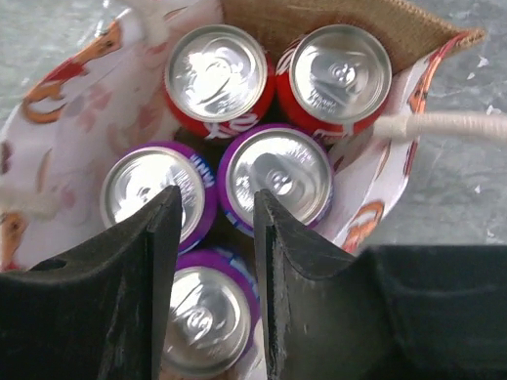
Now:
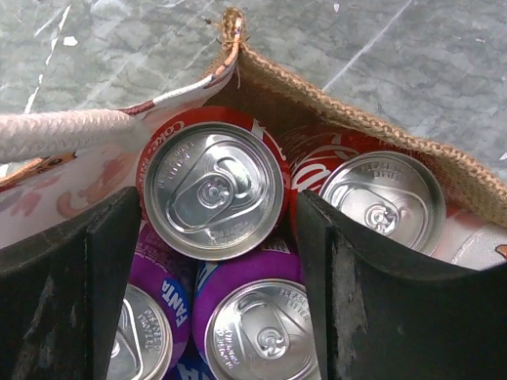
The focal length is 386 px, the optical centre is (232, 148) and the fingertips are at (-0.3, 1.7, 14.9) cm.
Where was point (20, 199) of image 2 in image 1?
[82, 112]
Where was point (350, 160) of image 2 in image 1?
[310, 37]
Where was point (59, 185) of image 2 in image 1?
[108, 113]
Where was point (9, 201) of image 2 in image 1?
[76, 107]
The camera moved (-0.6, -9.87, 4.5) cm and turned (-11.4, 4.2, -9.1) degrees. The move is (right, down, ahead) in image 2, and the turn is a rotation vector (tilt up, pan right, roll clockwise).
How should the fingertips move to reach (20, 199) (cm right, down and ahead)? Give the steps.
Match in image 1: (82, 112)
Lens distortion: small
With the camera's turn undone = (82, 112) rotated by (11.4, -4.2, 9.1) degrees = (55, 2)
Shift in y = 2 − 199 = -197 px
Pixels from centre = 2 − 148 = -146 px
Depth = (focal length × move down − pixels from centre × move ahead) / shift = (386 × (-9.87) − (-146) × 4.5) / (-197) = (-3809.82 − (-657)) / (-197) = -3152.82 / (-197) = 16.0 cm
Right of the camera = (x − centre x) × depth / focal length = (20 − 232) × 16.0 / 386 = -8.8 cm
Down from the camera = (y − centre y) × depth / focal length = (199 − 148) × 16.0 / 386 = 2.1 cm
From the fingertips = (right, down, depth) − fingertips = (-8.8, 2.1, 16.0) − (-0.3, 1.7, 14.9) = (-8.5, 0.4, 1.1) cm
Would closing now pinch that exact spot? no
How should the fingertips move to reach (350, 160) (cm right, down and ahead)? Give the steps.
Match in image 1: (310, 37)
Lens distortion: small
With the camera's turn undone = (310, 37) rotated by (11.4, -4.2, 9.1) degrees = (310, -37)
Shift in y = -37 − 160 = -197 px
Pixels from centre = -37 − 148 = -185 px
Depth = (focal length × move down − pixels from centre × move ahead) / shift = (386 × (-9.87) − (-185) × 4.5) / (-197) = (-3809.82 − (-832.5)) / (-197) = -2977.32 / (-197) = 15.1 cm
Right of the camera = (x − centre x) × depth / focal length = (350 − 232) × 15.1 / 386 = 4.6 cm
Down from the camera = (y − centre y) × depth / focal length = (160 − 148) × 15.1 / 386 = 0.5 cm
From the fingertips = (right, down, depth) − fingertips = (4.6, 0.5, 15.1) − (-0.3, 1.7, 14.9) = (4.9, -1.2, 0.2) cm
Would closing now pinch that exact spot? maybe
